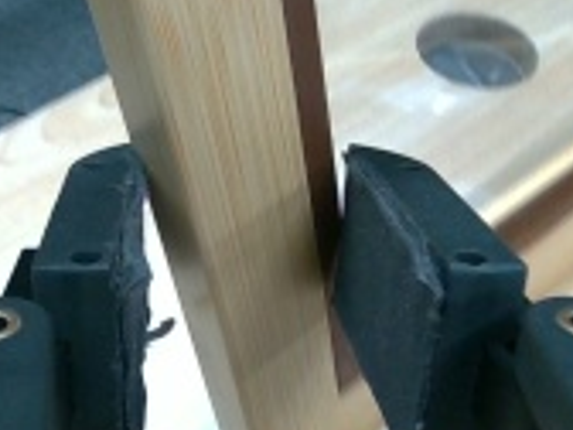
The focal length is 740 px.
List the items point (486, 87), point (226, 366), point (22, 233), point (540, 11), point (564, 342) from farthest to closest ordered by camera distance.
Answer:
point (540, 11) > point (486, 87) > point (22, 233) > point (226, 366) > point (564, 342)

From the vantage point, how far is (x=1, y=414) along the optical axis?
0.060 metres

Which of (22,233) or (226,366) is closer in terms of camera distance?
(226,366)

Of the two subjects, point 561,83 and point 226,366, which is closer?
point 226,366

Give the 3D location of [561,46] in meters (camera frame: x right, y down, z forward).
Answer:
(0.115, -0.071, 0.331)

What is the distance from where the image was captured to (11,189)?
0.258m

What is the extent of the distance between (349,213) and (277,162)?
13 millimetres

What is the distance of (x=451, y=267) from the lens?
0.259 ft

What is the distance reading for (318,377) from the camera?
111 millimetres

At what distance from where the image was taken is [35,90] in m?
1.247

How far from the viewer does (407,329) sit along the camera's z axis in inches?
3.41

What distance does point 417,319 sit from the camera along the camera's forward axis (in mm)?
84

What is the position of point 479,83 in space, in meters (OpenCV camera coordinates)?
(0.077, -0.053, 0.313)

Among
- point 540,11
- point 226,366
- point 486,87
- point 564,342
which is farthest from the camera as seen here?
point 540,11

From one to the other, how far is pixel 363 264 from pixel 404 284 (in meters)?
0.012

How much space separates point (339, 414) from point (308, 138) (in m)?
0.047

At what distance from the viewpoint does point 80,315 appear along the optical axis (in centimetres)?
7.8

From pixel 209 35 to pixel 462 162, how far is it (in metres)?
0.208

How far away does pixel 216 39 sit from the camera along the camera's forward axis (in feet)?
0.290

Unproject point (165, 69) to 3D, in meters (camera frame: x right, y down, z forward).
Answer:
(-0.014, -0.017, 0.086)

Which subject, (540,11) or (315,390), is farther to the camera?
(540,11)

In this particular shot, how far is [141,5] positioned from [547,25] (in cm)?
29.3

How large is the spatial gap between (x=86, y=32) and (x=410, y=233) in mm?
1365
